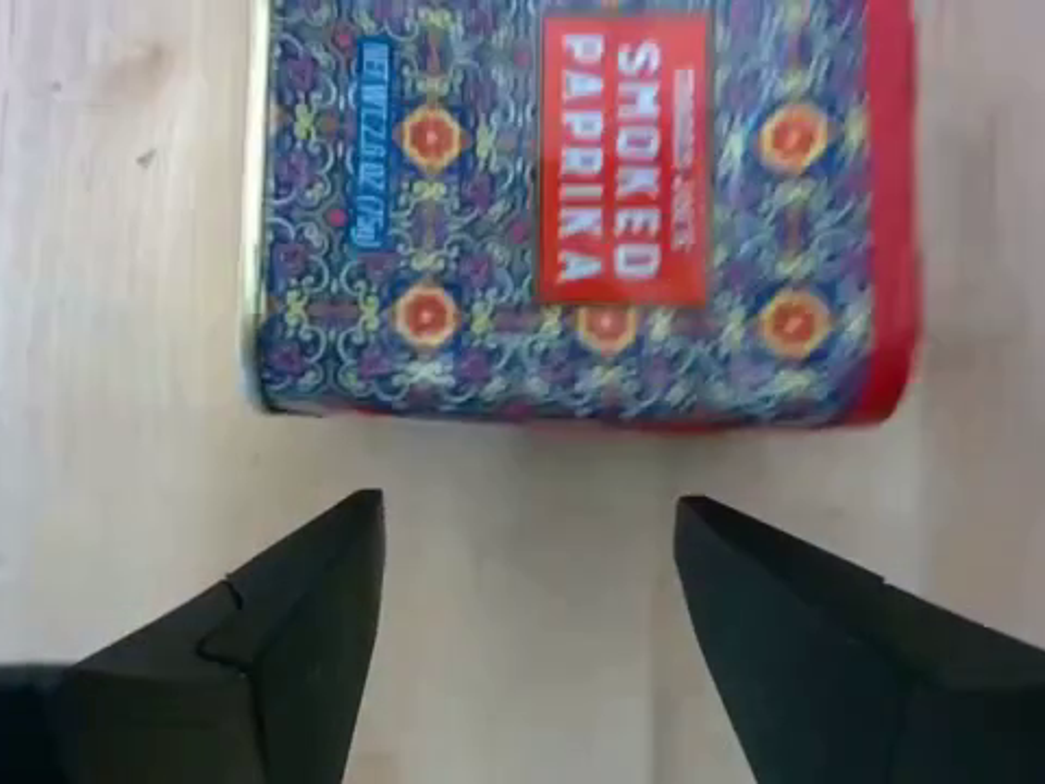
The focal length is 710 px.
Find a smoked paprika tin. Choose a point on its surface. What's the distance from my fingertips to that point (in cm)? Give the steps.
Where the fingertips would meet: pixel (533, 521), depth ≈ 11.0 cm
Smoked paprika tin: pixel (580, 214), depth ≈ 8.8 cm
Ahead = object depth - fingertip depth = 8.8 - 11.0 = -2.2 cm
Right of the fingertips ≈ 0.4 cm
Down from the fingertips ≈ -4.2 cm
Total distance = √(ahead² + right² + down²) = √((-2.2)² + 0.4² + (-4.2)²) = 4.8 cm
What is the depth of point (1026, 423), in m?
0.124
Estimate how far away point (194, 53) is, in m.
0.133
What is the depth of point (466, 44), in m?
0.089
